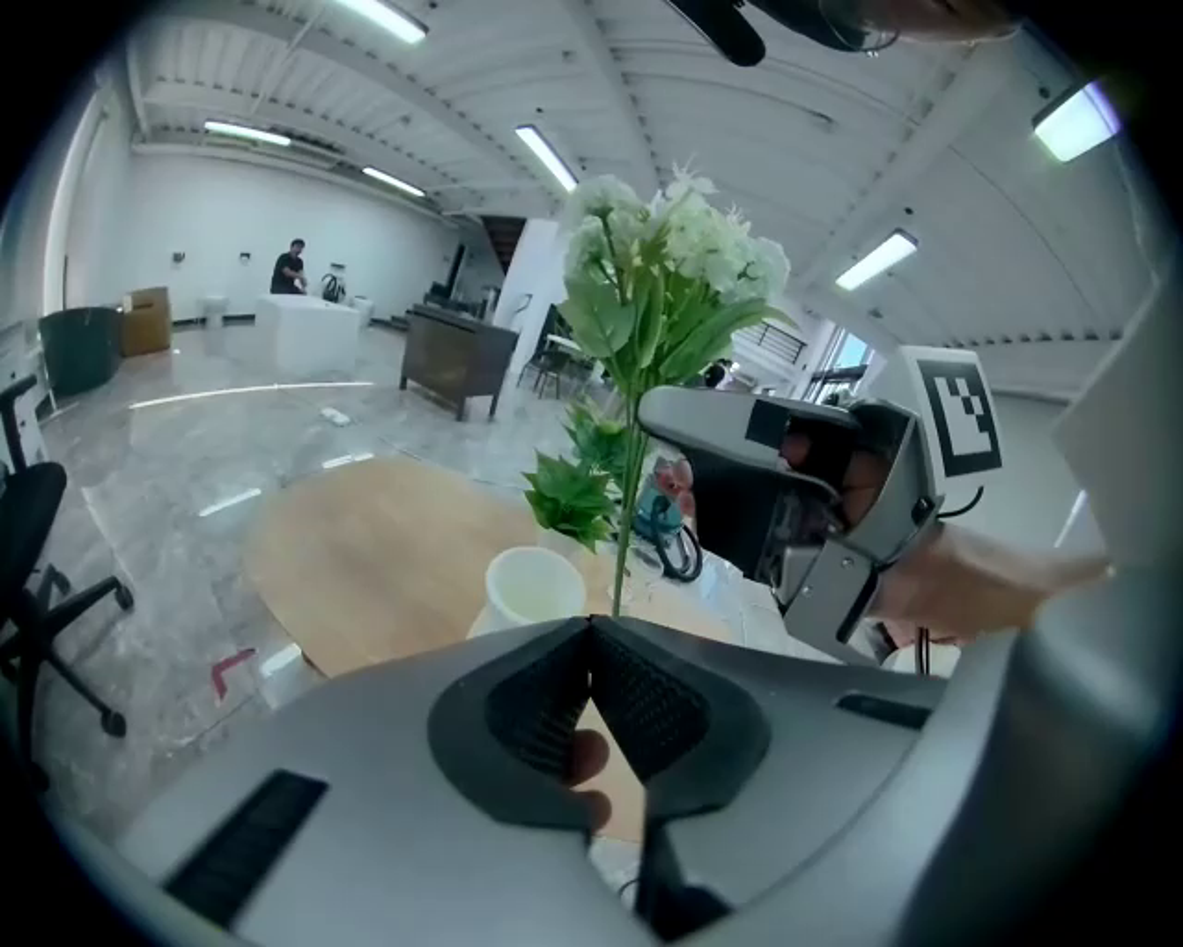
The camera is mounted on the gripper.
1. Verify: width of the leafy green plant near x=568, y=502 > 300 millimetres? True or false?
False
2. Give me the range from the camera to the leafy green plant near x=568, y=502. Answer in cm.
46.7 centimetres
